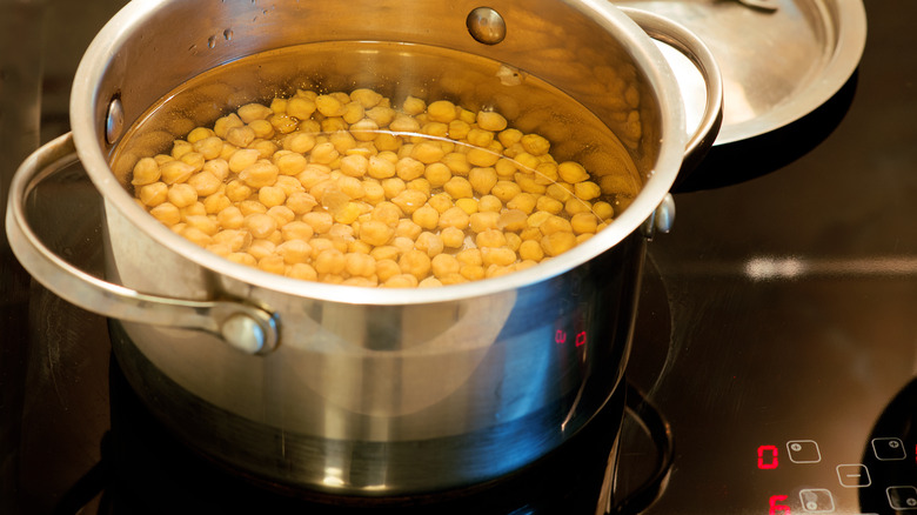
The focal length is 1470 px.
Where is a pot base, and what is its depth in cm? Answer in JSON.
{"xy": [238, 489], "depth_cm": 58.5}
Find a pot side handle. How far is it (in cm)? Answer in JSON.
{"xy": [112, 295], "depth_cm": 50.4}
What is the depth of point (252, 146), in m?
0.699
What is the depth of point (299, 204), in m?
0.663
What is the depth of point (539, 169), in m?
0.706
